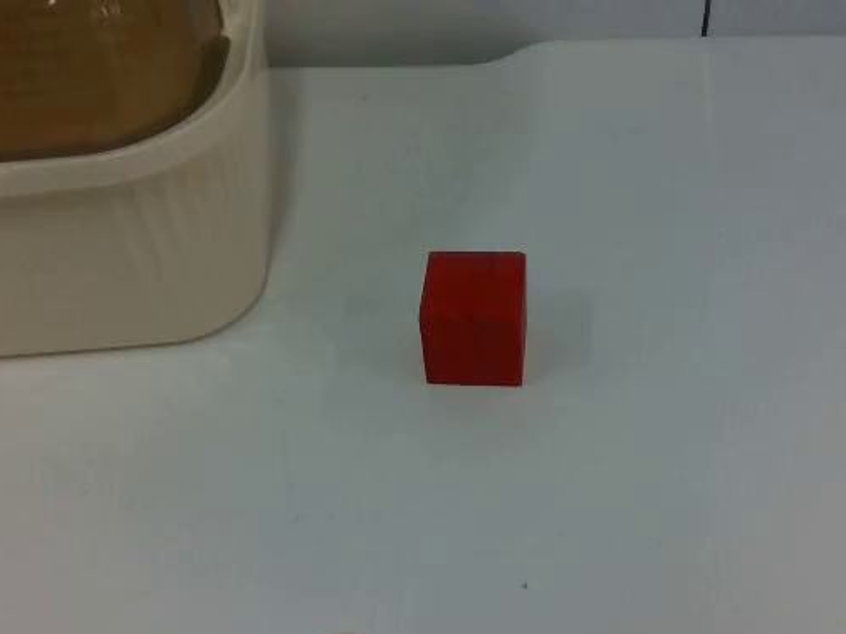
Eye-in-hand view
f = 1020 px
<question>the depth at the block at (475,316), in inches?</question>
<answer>18.7in</answer>
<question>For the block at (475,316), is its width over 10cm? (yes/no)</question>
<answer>No</answer>
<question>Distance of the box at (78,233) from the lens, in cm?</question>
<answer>48.4cm</answer>
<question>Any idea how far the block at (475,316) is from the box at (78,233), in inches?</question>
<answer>7.5in</answer>
